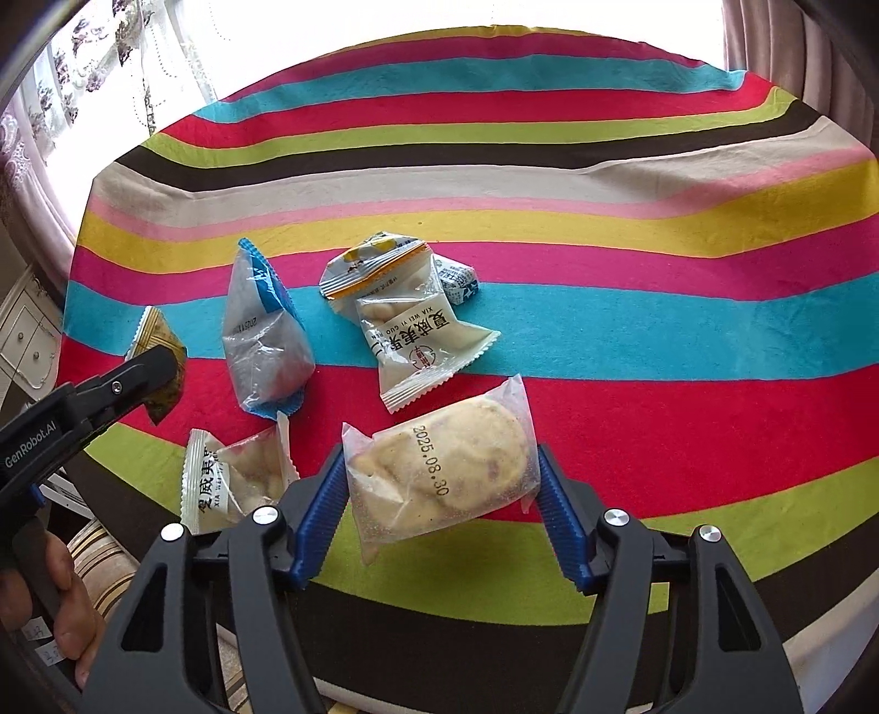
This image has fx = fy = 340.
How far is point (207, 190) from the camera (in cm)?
32.2
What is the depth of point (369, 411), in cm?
16.2
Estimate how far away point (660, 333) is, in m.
0.161
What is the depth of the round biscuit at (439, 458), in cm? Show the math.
True span ≈ 3.8 cm
Opposite edges: (427, 413), (458, 524)
Span in pixels = sqrt((458 - 427)^2 + (524 - 413)^2) = 115 px
Distance from the camera = focal length * true span / span in pixels = 340 * 3.8 / 115 = 11.2 cm
